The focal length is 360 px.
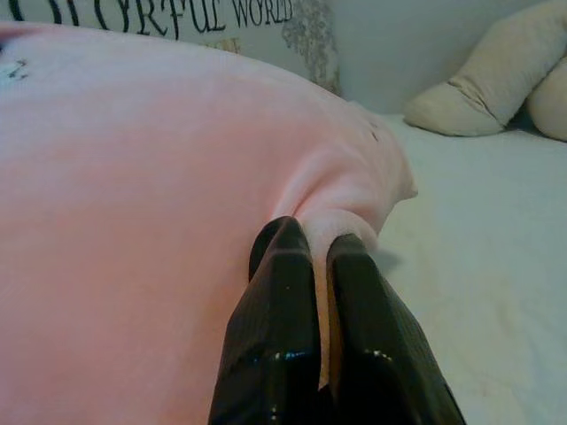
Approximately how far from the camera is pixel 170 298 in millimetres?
94

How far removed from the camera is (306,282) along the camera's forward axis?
6.8 centimetres

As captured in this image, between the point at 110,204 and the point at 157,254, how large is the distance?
0.021 meters

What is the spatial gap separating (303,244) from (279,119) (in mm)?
77

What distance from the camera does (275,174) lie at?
129mm

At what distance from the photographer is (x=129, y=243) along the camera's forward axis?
0.327ft

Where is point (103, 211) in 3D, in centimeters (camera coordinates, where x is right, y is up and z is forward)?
(-5.1, 0.0, 10.3)

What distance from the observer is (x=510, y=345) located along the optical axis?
1.090 ft

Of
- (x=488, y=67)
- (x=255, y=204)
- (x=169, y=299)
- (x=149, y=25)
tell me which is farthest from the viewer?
(x=488, y=67)

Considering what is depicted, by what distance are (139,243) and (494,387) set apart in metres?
0.317

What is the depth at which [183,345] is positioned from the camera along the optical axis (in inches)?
3.42

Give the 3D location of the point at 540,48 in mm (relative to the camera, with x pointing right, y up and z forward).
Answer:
(591, 377, 826)

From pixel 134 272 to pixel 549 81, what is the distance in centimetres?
105.3

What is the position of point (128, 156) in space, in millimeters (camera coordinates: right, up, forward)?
(-49, 18, 116)

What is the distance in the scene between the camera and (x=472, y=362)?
1.034ft

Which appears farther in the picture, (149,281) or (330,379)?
(149,281)

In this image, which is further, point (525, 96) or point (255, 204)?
point (525, 96)

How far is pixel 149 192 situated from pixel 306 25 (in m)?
0.991

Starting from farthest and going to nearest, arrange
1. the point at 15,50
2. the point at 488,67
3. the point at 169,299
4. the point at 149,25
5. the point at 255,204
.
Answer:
1. the point at 488,67
2. the point at 149,25
3. the point at 15,50
4. the point at 255,204
5. the point at 169,299

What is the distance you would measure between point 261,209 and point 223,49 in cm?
63.8

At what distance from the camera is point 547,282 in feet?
1.348

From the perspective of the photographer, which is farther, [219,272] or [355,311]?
[219,272]

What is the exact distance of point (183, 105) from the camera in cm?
13.5
